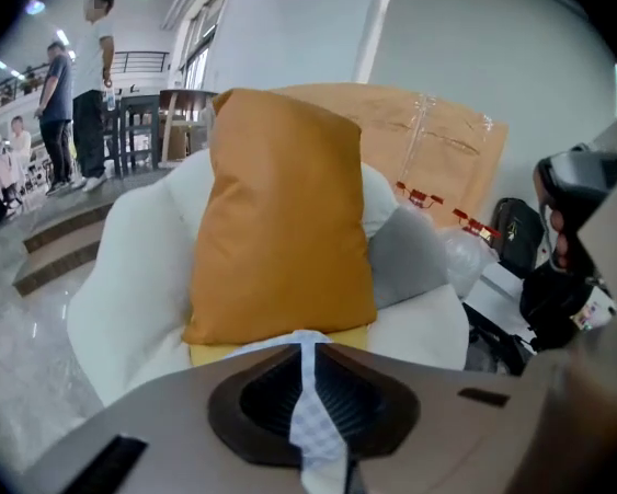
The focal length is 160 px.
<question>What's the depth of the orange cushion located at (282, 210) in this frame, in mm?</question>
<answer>243 mm</answer>
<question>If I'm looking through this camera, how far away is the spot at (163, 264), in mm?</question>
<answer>247 mm</answer>
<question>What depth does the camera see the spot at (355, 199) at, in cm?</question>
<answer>30.0 cm</answer>
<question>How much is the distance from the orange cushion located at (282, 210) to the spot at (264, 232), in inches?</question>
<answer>1.7 in</answer>
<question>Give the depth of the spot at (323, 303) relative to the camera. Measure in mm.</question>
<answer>268 mm</answer>
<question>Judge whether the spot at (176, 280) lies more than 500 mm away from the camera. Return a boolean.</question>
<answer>false</answer>
